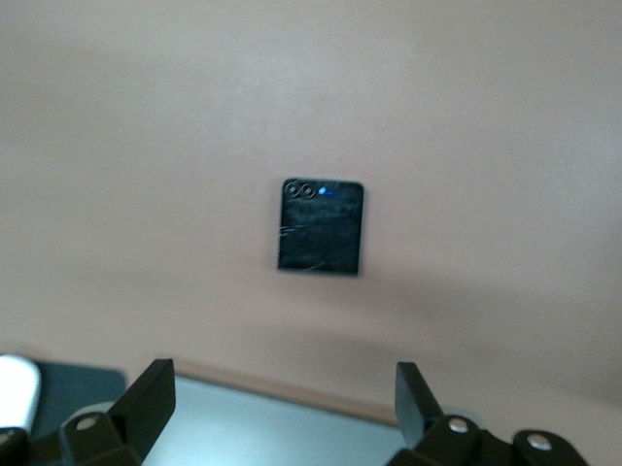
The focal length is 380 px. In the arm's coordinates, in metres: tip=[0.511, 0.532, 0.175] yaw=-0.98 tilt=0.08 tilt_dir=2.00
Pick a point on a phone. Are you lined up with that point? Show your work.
Phone: at (321, 209)
Where the gripper would land: (314, 279)
Gap right in the picture: about 0.007 m
Gap up in the picture: about 0.064 m
Picture right, in the arm's axes = (cos(yaw), sin(yaw)) = (cos(-0.98), sin(-0.98)) = (0.557, -0.830)
Picture up, in the arm's axes = (-sin(yaw), cos(yaw)) = (0.830, 0.557)
Move = gap right * picture right + gap up * picture up = 0.007 * (0.557, -0.830) + 0.064 * (0.830, 0.557) = (0.057, 0.030) m
Target = tip + move = (0.511, 0.532) + (0.057, 0.030) = (0.568, 0.562) m
Length of the move = sqrt(0.057^2 + 0.030^2) = 0.064 m
Lined up (within 0.02 m)? 0.064 >= 0.02, so no
